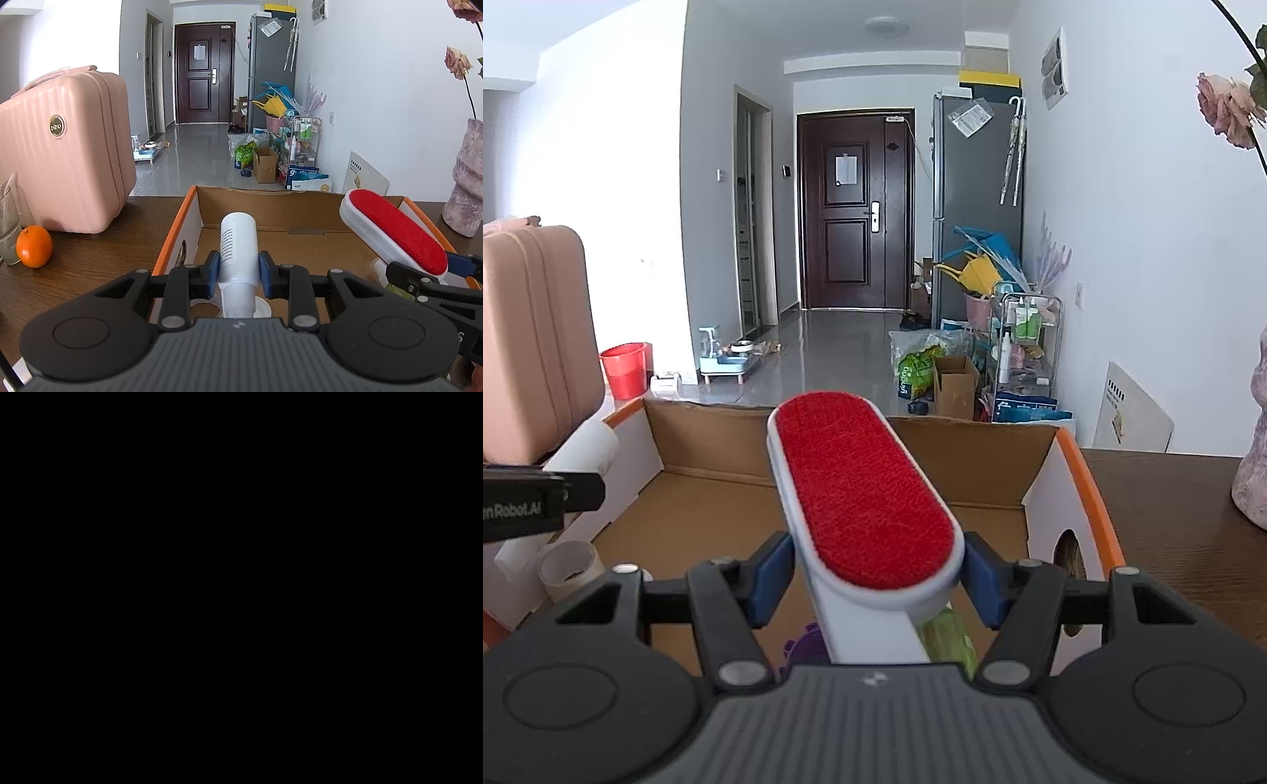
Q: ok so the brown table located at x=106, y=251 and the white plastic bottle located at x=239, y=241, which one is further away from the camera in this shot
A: I'd go with the brown table.
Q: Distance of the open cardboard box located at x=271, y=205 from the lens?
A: 303 mm.
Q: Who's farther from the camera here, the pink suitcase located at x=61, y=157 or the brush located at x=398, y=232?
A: The pink suitcase is deeper.
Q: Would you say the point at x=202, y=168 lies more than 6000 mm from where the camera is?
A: no
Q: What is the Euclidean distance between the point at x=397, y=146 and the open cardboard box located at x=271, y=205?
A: They're about 875 mm apart.
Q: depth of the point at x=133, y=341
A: Close to 46 mm.
